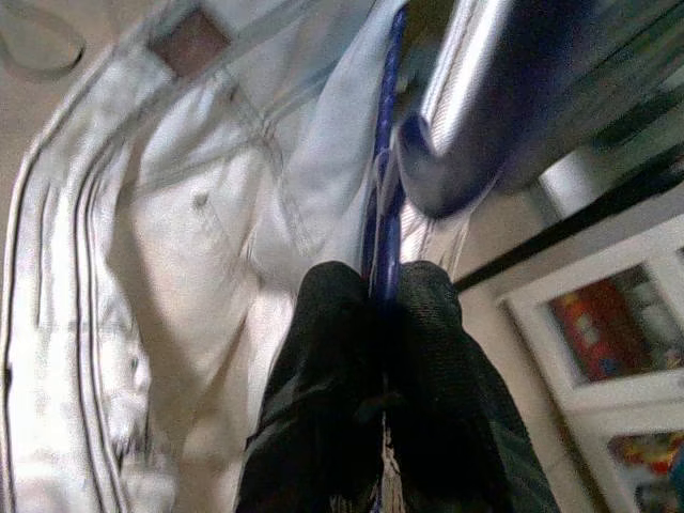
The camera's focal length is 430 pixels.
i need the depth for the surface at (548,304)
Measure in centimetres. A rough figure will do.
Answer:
108
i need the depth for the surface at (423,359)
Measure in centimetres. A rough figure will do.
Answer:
7
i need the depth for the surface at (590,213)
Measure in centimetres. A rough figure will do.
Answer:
48
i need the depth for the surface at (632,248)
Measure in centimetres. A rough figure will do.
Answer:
90
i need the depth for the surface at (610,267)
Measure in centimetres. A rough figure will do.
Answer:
94
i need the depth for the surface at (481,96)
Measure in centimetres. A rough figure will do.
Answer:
6
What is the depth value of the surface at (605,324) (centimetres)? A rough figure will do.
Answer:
102
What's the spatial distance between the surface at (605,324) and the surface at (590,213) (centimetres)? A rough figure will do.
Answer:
68
